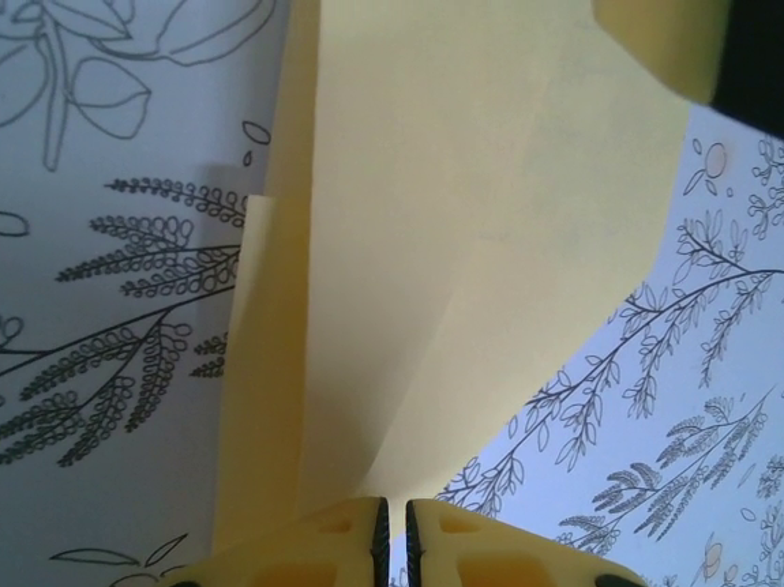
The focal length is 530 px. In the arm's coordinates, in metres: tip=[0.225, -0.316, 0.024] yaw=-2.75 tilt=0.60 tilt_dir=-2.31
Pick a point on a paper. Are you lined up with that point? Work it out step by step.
Paper: at (496, 150)
Where the gripper would land if lowered vertically: (378, 504)
Offset right in the picture ≈ 0.027 m
Offset up in the picture ≈ 0.065 m
Picture right, in the arm's axes = (cos(yaw), sin(yaw)) = (cos(-2.75), sin(-2.75)) = (-0.924, -0.382)
Picture up, in the arm's axes = (-sin(yaw), cos(yaw)) = (0.382, -0.924)
Move = offset right × picture right + offset up × picture up = 0.027 × (-0.924, -0.382) + 0.065 × (0.382, -0.924) = (0.000, -0.070) m
Target = tip + move = (0.225, -0.316) + (0.000, -0.070) = (0.225, -0.386) m
Length of the move = √(0.000² + (-0.070)²) = 0.070 m
Lined up (within 0.02 m)? 0.070 ≥ 0.02, so no
